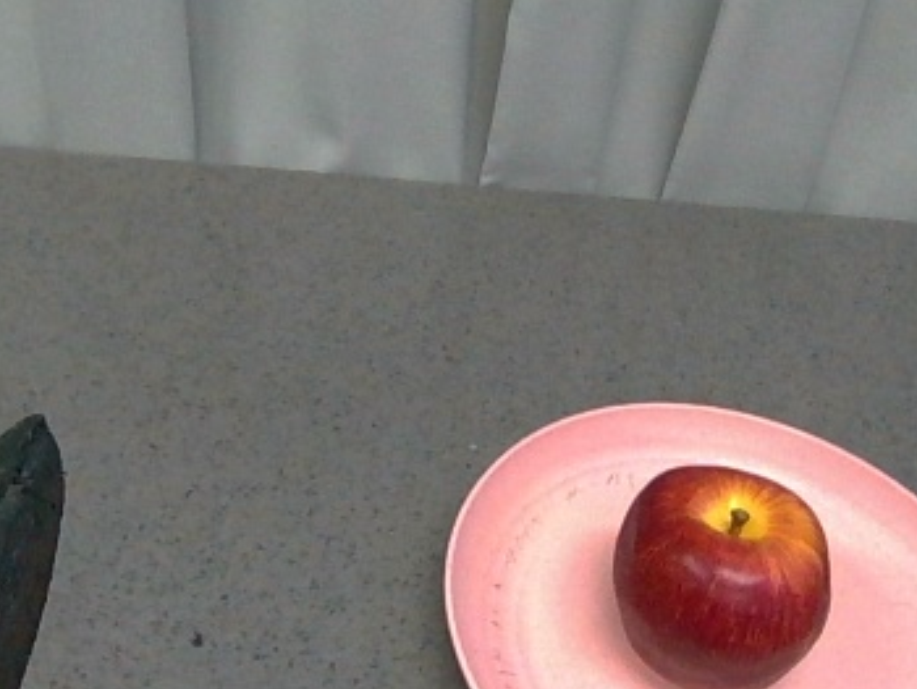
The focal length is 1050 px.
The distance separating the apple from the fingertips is 29.3 cm.
